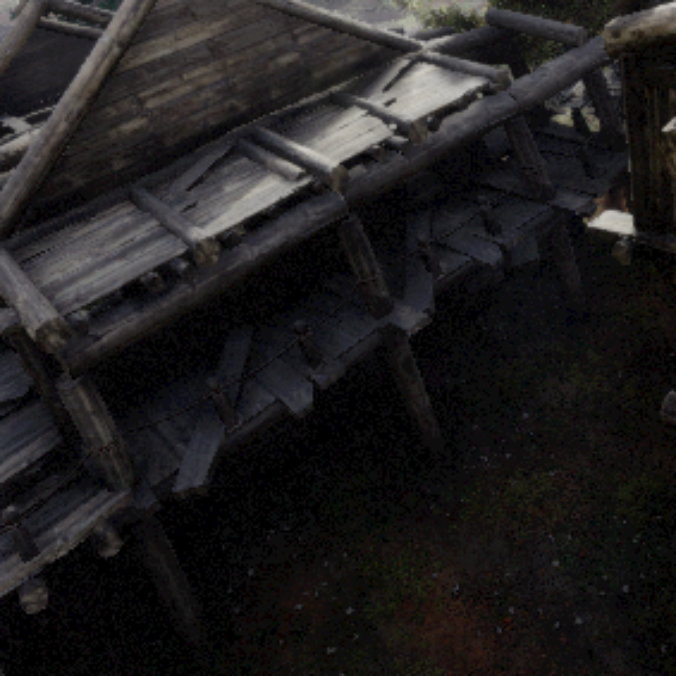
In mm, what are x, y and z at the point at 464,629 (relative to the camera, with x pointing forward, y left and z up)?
(12136, -1918, -4118)

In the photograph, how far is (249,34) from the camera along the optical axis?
1279cm

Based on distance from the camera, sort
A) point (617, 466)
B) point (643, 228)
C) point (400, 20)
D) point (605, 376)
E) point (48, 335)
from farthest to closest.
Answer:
point (400, 20) > point (605, 376) > point (617, 466) > point (48, 335) > point (643, 228)

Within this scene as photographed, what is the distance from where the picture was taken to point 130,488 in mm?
11158

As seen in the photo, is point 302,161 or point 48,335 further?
point 302,161

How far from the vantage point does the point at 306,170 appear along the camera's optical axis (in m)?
11.9

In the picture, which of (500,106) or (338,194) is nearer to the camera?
(338,194)

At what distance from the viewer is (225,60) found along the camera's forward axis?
12743 millimetres

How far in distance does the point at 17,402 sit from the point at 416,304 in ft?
23.5

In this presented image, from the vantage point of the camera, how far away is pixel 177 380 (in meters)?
13.3

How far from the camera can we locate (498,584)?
40.7 ft

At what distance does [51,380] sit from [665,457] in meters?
9.91

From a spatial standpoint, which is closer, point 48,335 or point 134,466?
point 48,335

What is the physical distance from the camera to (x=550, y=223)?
14304mm

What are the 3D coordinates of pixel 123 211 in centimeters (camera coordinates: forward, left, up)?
(1215, 332, 205)

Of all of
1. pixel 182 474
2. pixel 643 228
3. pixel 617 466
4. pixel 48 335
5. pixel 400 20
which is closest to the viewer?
pixel 643 228

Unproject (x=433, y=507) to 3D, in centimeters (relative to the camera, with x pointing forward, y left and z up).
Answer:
(1362, -167, -273)

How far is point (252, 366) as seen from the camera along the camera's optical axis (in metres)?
12.9

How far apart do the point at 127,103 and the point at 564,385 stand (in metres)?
9.23

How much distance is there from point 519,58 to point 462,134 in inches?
189

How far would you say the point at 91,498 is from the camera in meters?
11.4

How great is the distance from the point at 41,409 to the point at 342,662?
21.0ft

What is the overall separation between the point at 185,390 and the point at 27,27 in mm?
11946
